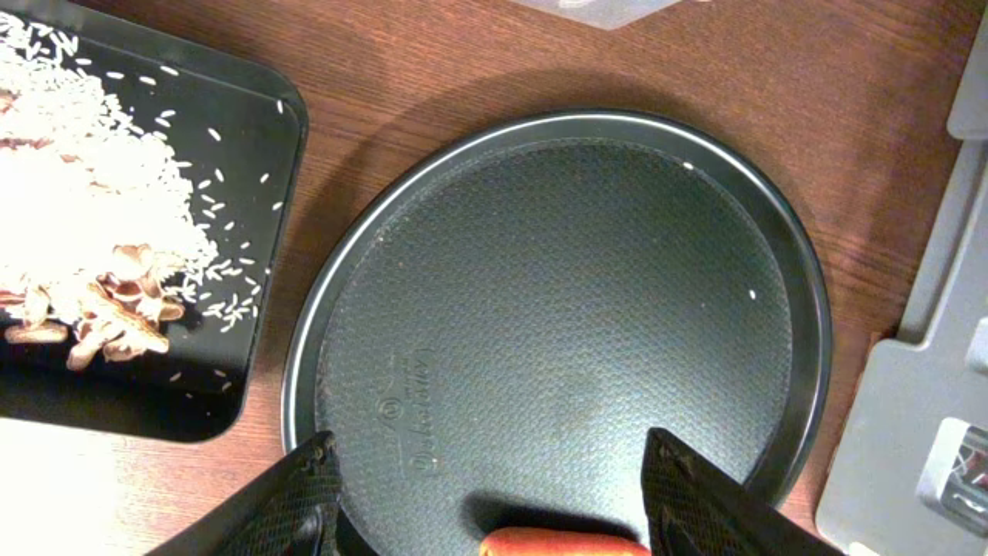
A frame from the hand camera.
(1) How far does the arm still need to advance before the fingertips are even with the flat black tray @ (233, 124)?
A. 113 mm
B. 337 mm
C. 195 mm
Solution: C. 195 mm
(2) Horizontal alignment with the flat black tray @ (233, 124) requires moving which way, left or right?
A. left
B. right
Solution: A. left
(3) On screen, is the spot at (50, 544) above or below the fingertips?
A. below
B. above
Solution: A. below
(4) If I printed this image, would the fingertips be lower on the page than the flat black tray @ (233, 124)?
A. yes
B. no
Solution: A. yes
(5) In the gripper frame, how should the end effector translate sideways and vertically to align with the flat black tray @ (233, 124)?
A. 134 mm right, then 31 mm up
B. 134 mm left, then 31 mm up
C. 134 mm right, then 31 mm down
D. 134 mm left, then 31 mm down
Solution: B. 134 mm left, then 31 mm up
